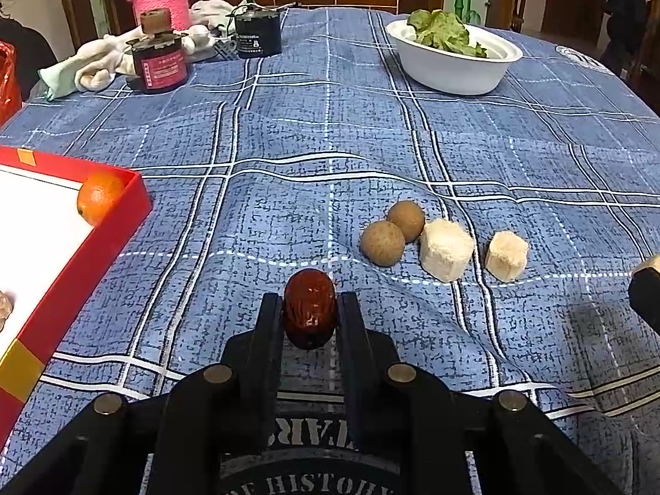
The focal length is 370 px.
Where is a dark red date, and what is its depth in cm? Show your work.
Position in the image: (311, 294)
Endpoints: (309, 268), (309, 349)
Size in pixels = 349 - 268 = 81 px
Physical size ≈ 2.8 cm
Depth = focal length × physical size / size in pixels = 370 × 2.8 / 81 = 12.8 cm
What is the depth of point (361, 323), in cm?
9.9
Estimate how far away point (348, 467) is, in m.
0.111
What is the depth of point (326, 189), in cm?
22.6
